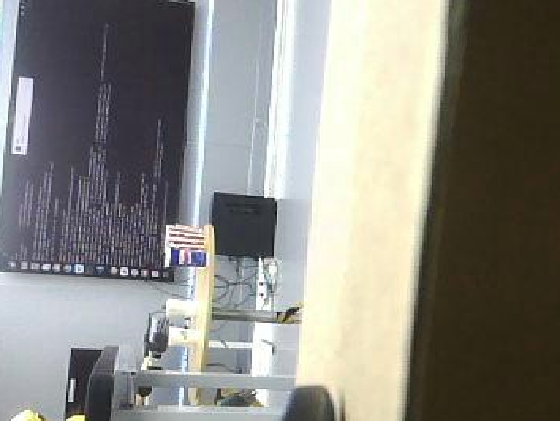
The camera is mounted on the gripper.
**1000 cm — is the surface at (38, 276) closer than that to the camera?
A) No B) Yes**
B

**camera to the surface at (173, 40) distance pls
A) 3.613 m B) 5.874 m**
B

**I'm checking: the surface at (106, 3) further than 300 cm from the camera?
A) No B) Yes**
B

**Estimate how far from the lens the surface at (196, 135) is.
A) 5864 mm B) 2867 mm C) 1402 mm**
A

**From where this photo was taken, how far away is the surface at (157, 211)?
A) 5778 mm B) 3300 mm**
A

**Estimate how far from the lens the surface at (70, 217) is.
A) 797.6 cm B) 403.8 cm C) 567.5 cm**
C

